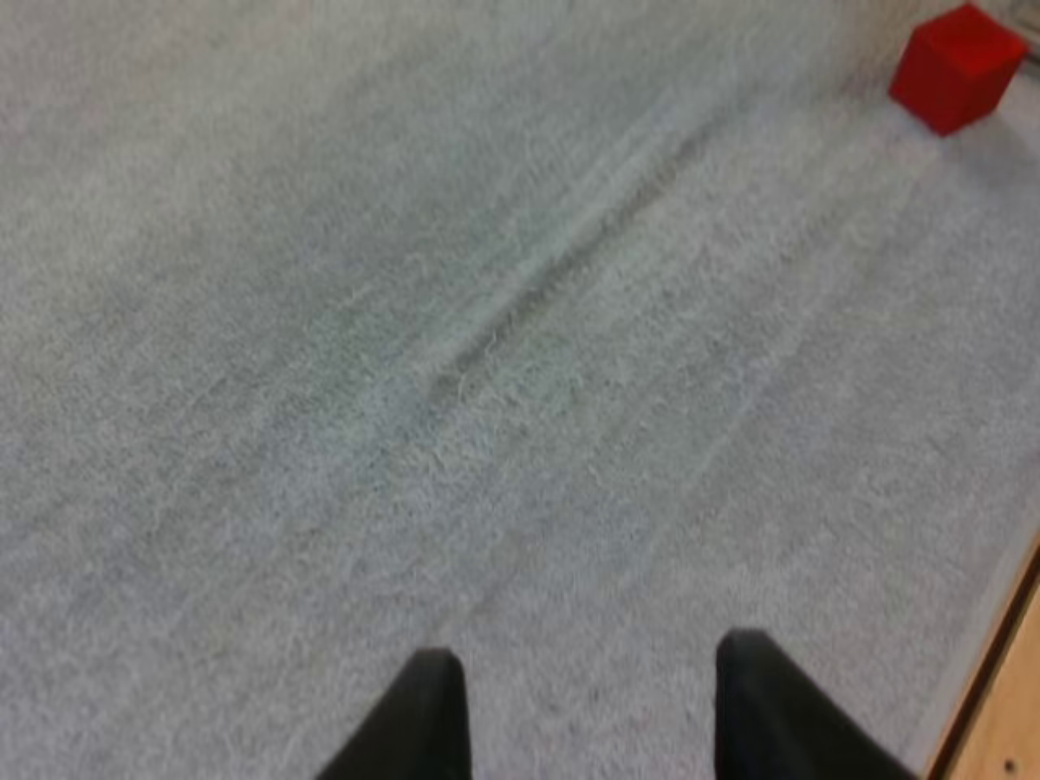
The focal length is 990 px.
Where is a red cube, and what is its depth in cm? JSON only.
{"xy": [959, 67], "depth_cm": 43.4}
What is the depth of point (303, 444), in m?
0.356
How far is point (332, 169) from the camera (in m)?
0.424
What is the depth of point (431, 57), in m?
0.461
